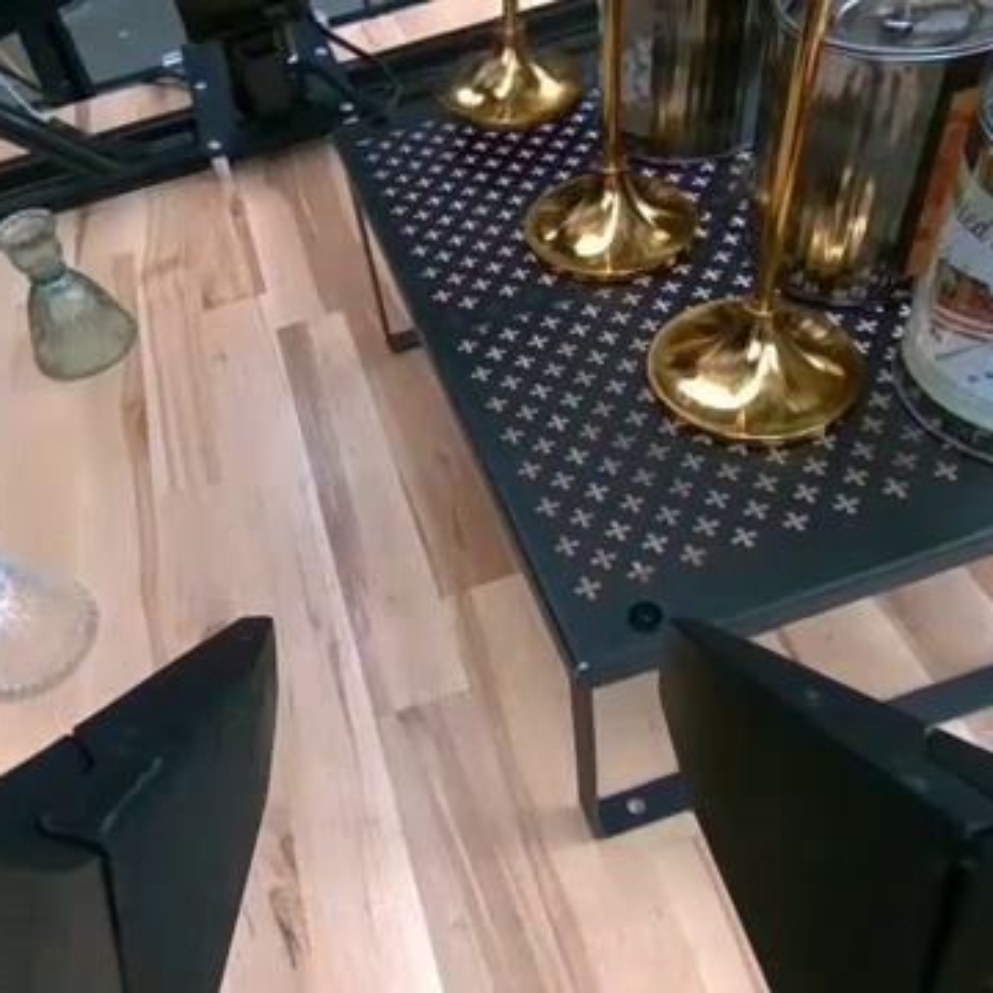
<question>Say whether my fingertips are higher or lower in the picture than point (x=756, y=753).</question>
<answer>Higher</answer>
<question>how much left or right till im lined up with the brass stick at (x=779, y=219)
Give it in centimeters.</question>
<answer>Right 9.8 centimeters</answer>
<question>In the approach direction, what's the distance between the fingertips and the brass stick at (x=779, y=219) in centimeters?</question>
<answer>17.2 centimeters</answer>
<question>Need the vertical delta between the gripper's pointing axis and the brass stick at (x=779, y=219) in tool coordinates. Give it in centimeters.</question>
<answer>Up 4.2 centimeters</answer>
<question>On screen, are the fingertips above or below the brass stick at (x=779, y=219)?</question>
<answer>Below</answer>
